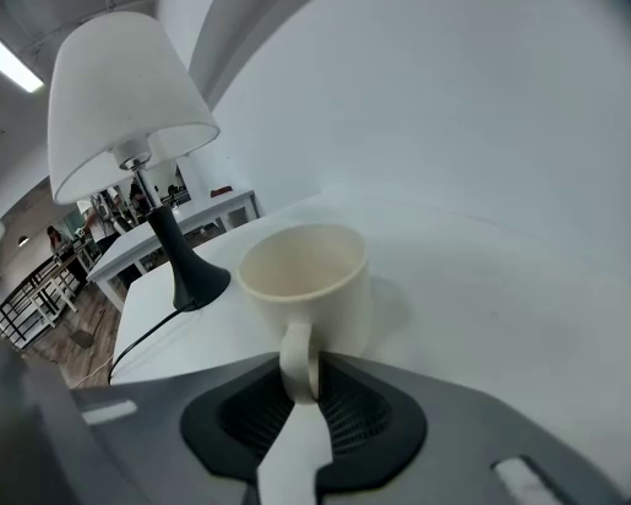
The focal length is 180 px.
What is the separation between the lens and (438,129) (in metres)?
0.257

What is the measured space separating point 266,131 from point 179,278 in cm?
67.1

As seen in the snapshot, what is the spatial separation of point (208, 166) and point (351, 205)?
1597mm

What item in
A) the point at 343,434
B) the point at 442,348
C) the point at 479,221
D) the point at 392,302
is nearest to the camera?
the point at 343,434

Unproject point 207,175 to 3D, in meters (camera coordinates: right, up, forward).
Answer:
(-1.072, 0.782, 1.622)

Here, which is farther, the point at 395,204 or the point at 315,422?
the point at 395,204

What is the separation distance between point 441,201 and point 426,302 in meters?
0.249

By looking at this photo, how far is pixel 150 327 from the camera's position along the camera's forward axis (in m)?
0.184

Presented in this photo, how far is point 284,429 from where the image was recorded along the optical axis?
0.090m

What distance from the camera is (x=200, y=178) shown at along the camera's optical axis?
198.8cm

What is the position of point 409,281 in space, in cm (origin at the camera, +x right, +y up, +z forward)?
(10.7, -3.2, 19.4)

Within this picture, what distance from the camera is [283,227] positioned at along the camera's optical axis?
39.7 cm

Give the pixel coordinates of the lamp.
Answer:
(123, 102)

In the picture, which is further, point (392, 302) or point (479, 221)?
point (479, 221)

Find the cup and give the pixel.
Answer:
[305,278]

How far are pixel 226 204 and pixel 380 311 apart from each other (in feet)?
3.235

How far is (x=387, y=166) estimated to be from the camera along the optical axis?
37.1 centimetres

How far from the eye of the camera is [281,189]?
29.83 inches

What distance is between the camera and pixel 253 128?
27.47 inches
